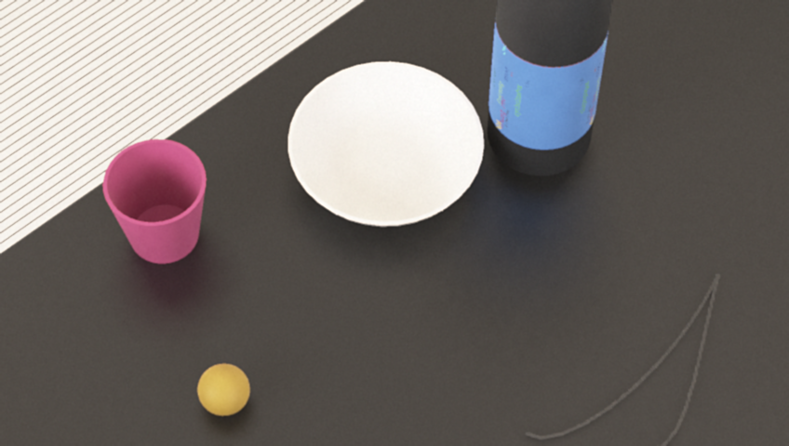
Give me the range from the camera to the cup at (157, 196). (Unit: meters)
1.62 m from the camera.
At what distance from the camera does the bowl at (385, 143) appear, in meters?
It's 1.66 m away.
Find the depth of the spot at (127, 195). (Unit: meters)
Roughly 1.60 m from the viewpoint.
